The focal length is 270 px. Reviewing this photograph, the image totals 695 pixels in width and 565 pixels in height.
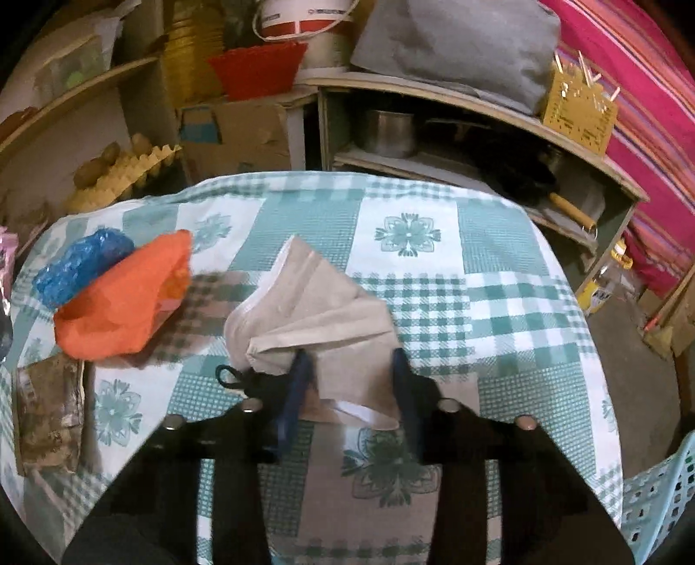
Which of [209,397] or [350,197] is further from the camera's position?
[350,197]

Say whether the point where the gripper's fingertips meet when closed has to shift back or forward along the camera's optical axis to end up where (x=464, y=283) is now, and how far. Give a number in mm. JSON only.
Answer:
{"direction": "forward", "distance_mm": 33}

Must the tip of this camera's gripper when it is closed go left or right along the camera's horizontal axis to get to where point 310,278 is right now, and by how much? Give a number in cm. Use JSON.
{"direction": "left", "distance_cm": 2.1}

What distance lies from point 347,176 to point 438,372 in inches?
6.70

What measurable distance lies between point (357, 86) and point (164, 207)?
0.418 m

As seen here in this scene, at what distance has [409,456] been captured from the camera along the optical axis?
0.099 meters

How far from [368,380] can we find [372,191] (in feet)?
0.519

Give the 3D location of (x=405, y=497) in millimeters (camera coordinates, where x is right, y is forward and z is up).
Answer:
(24, 86, -91)

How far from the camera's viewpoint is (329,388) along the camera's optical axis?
0.358ft

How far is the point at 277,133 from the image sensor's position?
0.412 meters

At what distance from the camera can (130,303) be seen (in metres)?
0.109

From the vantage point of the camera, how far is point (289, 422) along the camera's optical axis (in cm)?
7.5

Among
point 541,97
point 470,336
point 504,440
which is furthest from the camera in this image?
point 541,97

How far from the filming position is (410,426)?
0.078 metres

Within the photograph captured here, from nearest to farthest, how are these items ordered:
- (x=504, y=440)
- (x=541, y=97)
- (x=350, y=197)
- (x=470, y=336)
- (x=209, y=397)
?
(x=504, y=440)
(x=209, y=397)
(x=470, y=336)
(x=350, y=197)
(x=541, y=97)

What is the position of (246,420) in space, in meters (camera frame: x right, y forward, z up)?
(-0.030, 0.067, -0.039)

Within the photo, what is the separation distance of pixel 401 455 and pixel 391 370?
40mm

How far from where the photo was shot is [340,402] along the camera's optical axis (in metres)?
0.109

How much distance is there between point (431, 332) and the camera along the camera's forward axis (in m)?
0.141

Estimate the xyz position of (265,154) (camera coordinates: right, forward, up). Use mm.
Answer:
(-159, 455, 252)

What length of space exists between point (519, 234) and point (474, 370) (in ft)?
0.450

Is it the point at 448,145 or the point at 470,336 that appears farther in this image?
the point at 448,145

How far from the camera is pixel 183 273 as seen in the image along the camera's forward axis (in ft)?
0.369

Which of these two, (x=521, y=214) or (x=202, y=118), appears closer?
(x=521, y=214)

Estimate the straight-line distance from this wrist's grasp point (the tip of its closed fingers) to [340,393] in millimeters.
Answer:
23

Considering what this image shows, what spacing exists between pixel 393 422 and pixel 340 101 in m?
0.616

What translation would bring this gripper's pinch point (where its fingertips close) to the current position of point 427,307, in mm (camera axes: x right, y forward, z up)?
(45, 22, 24)
